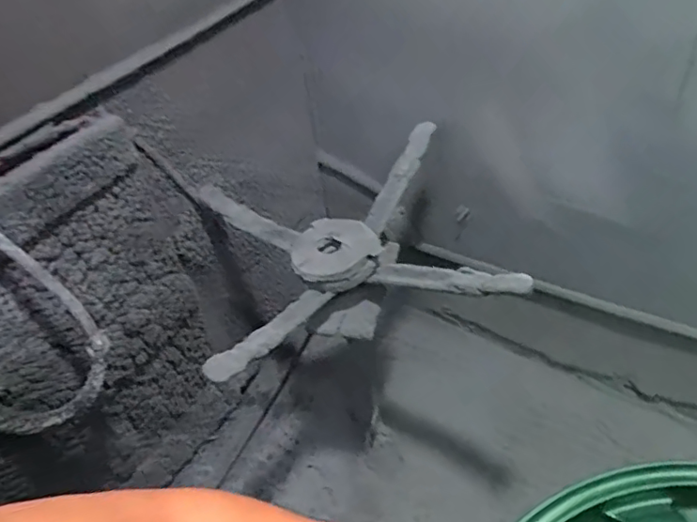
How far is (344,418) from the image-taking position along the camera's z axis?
5.550 ft

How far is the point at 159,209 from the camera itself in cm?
117.7

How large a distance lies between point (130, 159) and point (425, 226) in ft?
2.74

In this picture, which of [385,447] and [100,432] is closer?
[100,432]

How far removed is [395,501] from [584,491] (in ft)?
3.52

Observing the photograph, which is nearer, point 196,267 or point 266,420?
point 196,267

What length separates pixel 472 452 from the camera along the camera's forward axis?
57.45 inches

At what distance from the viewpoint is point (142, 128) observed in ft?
3.52

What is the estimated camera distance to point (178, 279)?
1.29 metres

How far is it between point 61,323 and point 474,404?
125.3 cm

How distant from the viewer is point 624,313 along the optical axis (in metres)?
1.64

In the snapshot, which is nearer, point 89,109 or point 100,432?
point 89,109

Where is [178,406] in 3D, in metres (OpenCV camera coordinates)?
(-0.434, 0.372, 1.434)

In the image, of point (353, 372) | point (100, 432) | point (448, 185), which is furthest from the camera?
point (353, 372)

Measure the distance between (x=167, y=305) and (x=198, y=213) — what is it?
0.723ft

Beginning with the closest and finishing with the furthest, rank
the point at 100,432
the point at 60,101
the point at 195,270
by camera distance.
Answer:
the point at 60,101
the point at 100,432
the point at 195,270

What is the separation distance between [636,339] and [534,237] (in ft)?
1.41

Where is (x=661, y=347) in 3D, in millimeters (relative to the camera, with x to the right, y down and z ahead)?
(903, 251, 1614)

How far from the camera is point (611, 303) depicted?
5.382 ft

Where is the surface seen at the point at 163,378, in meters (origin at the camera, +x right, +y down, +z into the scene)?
(-0.443, 0.283, 1.343)

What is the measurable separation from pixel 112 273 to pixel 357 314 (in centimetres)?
48.7

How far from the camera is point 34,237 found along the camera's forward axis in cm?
94.2

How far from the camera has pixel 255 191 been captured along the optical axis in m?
1.53
